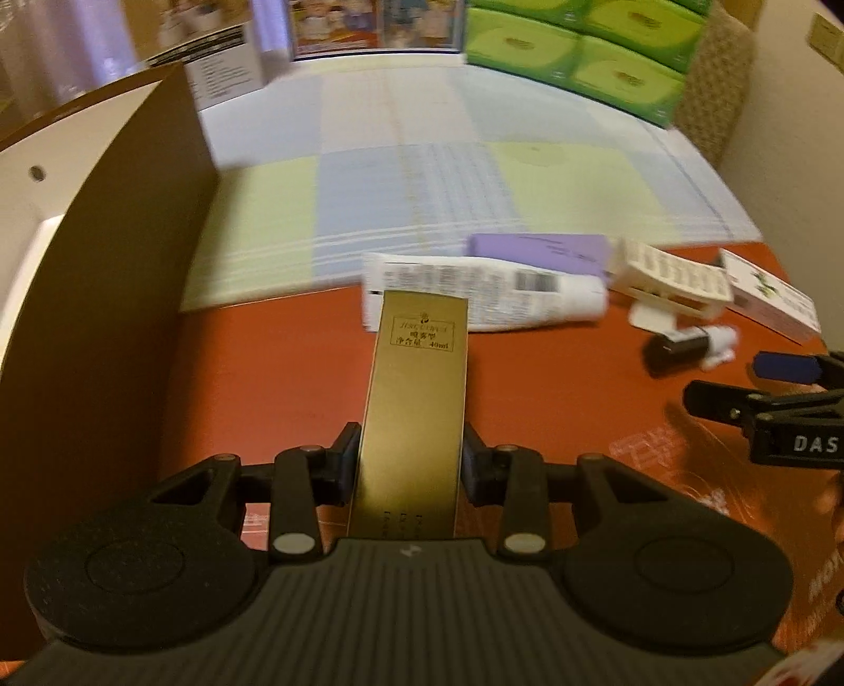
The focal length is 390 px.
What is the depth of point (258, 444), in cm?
19.0
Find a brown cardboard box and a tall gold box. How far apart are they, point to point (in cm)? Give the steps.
Brown cardboard box: at (105, 289), depth ~ 14.4 cm
Tall gold box: at (416, 401), depth ~ 12.8 cm
Offset across the image ~ 15.3 cm
Depth offset = 14.4 - 12.8 = 1.6 cm
Straight-line distance = sqrt(offset across the image**2 + depth offset**2) = sqrt(15.3**2 + 1.6**2) = 15.4 cm
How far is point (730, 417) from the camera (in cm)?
14.3
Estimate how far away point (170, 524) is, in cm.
5.9
